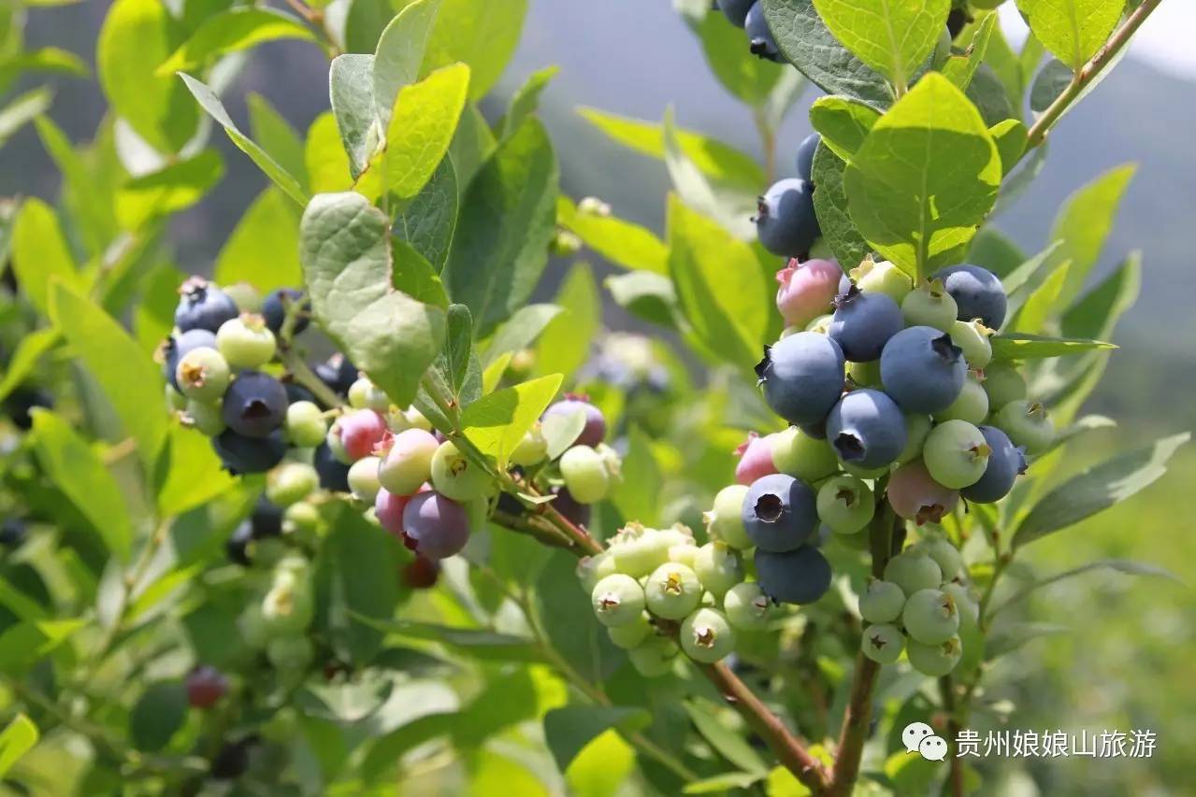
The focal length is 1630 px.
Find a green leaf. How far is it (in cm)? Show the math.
Location: (367, 294)
Edges: (316, 196), (414, 394)
Apparent size = √((414 - 316)² + (394 - 196)²) = 221 px
True size ≈ 3.5 cm
Depth = focal length · true size / apparent size = 1630 · 3.5 / 221 = 25.8 cm
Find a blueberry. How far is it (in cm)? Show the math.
Location: (802, 377)
Edges: (793, 423), (810, 333)
Apparent size = √((810 - 793)² + (423 - 333)²) = 92 px
True size ≈ 1.6 cm
Depth = focal length · true size / apparent size = 1630 · 1.6 / 92 = 28.3 cm
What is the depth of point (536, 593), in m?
0.41
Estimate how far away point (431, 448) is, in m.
0.32
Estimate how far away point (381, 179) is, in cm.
27.8
